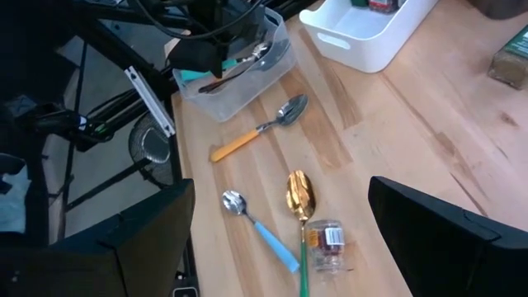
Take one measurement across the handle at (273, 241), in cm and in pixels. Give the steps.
True size ≈ 8.3 cm
Opposite edges: (258, 222), (296, 269)
Size in pixels = √((296 − 258)² + (269 − 222)²) = 60 px
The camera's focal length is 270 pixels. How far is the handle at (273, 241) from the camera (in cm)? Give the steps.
Distance = focal length × true size ÷ size in pixels = 270 × 8.3 ÷ 60 = 37.4 cm
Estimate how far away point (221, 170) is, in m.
0.45
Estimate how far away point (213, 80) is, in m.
0.47
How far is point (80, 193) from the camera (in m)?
2.00
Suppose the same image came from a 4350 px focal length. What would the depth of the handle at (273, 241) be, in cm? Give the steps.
Distance = focal length × true size ÷ size in pixels = 4350 × 8.3 ÷ 60 = 601.8 cm
